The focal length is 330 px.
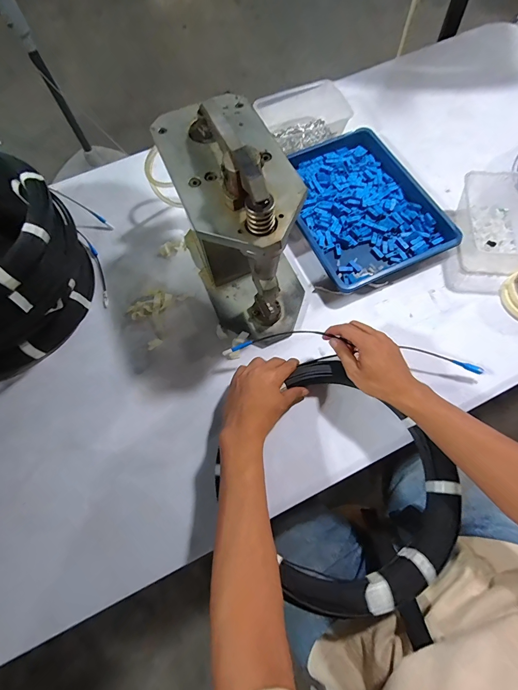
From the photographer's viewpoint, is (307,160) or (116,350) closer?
(116,350)

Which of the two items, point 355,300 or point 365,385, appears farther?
point 355,300

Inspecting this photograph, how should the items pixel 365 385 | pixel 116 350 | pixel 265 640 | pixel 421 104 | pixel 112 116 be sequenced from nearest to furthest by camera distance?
1. pixel 265 640
2. pixel 365 385
3. pixel 116 350
4. pixel 421 104
5. pixel 112 116

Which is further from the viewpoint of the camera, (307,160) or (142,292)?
(307,160)

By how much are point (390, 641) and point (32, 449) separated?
0.524 metres

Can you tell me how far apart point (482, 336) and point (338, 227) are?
300 mm

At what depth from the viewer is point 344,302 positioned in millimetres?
562

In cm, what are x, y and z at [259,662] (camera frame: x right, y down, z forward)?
(0.1, 27.2, 28.1)

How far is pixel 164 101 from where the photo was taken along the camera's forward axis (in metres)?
2.033

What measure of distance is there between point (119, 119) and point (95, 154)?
675mm

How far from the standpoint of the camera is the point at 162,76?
2.040 meters

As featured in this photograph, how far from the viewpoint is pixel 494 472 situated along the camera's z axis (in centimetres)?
34.9

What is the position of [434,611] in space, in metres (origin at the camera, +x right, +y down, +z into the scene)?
(0.189, 0.288, 0.354)

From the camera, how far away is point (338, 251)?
59.2cm

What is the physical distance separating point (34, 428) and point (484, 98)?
3.573 ft

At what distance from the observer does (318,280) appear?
582 millimetres

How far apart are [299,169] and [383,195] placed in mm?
172

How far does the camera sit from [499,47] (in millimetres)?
758

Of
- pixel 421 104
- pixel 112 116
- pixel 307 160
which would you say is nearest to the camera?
pixel 307 160

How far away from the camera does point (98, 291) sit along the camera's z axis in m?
0.584

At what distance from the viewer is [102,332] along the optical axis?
0.558 metres

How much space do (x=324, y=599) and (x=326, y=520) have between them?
0.180m

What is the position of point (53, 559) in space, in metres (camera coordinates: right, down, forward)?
(-0.271, 0.283, 0.434)
